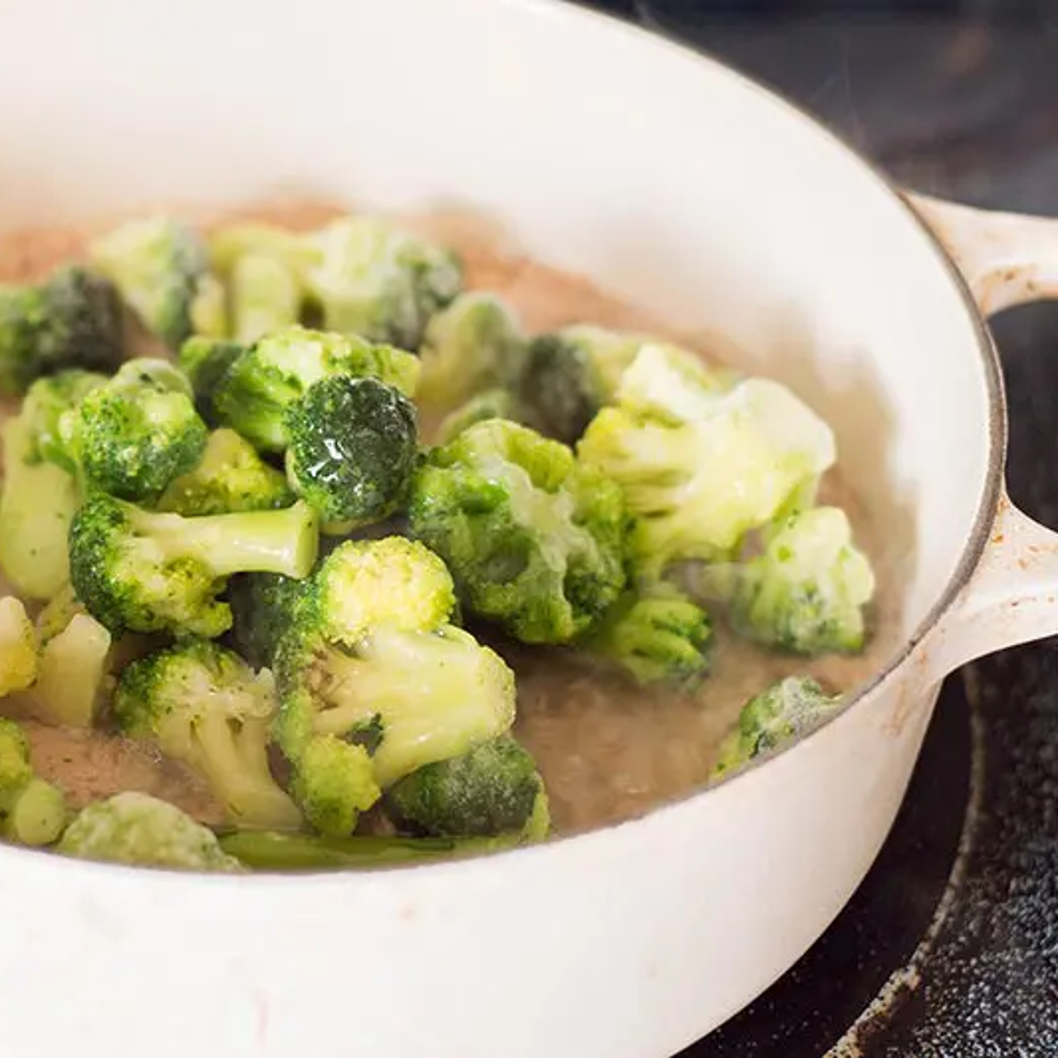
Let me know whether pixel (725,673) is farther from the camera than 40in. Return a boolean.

False

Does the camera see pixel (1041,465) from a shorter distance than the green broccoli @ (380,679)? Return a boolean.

False

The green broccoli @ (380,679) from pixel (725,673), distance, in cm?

8.1cm

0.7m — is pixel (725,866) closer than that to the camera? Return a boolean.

True

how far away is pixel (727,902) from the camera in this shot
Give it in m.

0.403m

